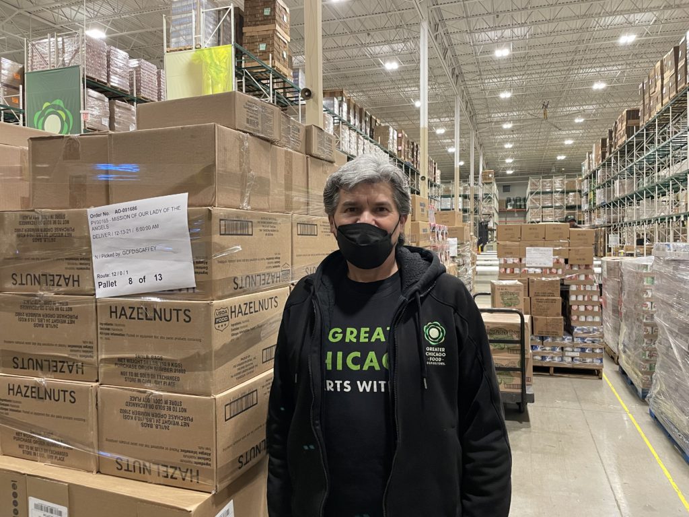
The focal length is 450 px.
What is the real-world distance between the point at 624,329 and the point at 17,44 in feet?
57.0

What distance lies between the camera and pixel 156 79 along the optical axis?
22.5 feet

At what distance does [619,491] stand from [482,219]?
19.4 metres

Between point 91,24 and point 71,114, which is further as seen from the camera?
point 91,24

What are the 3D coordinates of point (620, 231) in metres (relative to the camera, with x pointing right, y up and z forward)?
(8.42, 0.83, 13.64)

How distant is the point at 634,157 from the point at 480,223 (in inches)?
385

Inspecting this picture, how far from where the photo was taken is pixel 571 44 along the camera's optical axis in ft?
43.4

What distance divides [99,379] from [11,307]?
49cm

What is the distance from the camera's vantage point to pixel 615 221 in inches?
551

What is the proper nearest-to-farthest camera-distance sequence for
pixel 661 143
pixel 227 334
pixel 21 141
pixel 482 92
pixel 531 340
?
pixel 227 334 < pixel 21 141 < pixel 531 340 < pixel 661 143 < pixel 482 92

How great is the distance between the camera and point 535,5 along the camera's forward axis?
10992 mm

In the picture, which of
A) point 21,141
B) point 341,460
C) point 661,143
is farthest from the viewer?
point 661,143

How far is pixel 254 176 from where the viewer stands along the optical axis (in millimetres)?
1772

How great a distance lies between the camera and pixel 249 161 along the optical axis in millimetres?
1733

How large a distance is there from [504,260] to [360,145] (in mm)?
4056

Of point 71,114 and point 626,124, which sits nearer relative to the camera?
point 71,114

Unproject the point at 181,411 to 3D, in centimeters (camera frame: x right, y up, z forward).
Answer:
(-57, -53, 156)

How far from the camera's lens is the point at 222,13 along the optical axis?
551cm

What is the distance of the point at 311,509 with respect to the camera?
1332 mm

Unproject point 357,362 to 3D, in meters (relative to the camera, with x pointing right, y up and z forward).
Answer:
(0.04, -0.31, 1.35)

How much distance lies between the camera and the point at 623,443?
422 centimetres

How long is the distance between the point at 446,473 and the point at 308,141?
1.64 meters
